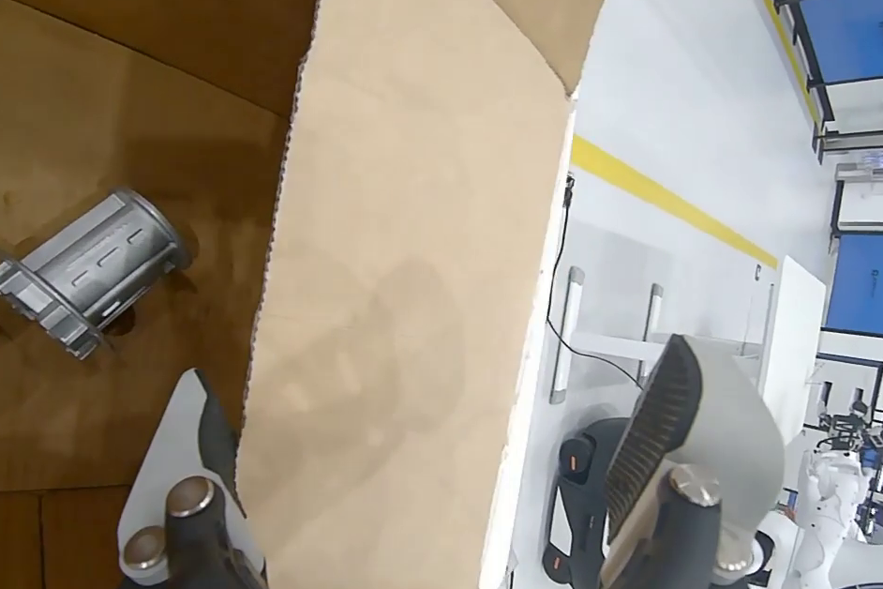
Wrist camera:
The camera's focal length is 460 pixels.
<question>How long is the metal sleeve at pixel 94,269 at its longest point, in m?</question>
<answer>0.065 metres</answer>
